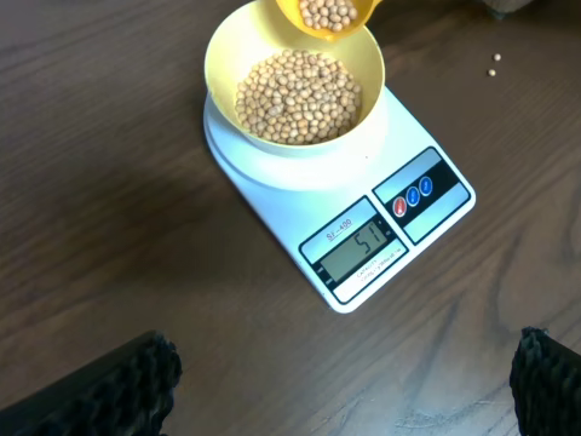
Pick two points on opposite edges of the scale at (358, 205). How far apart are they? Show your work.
Actual size ~ 14.9 cm
Edges: (262, 218), (402, 106)
Size in pixels = sqrt((402 - 262)**2 + (218 - 106)**2) = 179 px
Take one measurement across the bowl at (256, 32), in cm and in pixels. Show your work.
Actual size ~ 11.6 cm
Edges: (206, 57), (374, 106)
Size in pixels = sqrt((374 - 206)**2 + (106 - 57)**2) = 175 px
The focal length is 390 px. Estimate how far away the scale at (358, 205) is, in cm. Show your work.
Depth = focal length * actual size / size in pixels = 390 * 14.9 / 179 = 32.5 cm
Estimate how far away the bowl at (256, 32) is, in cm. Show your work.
Depth = focal length * actual size / size in pixels = 390 * 11.6 / 175 = 25.9 cm
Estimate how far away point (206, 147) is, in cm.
32.4
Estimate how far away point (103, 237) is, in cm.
29.2
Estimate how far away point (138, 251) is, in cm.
29.3
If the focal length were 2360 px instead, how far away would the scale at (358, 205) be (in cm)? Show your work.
Depth = focal length * actual size / size in pixels = 2360 * 14.9 / 179 = 196.4 cm
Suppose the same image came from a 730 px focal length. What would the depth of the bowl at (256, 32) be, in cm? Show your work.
Depth = focal length * actual size / size in pixels = 730 * 11.6 / 175 = 48.4 cm
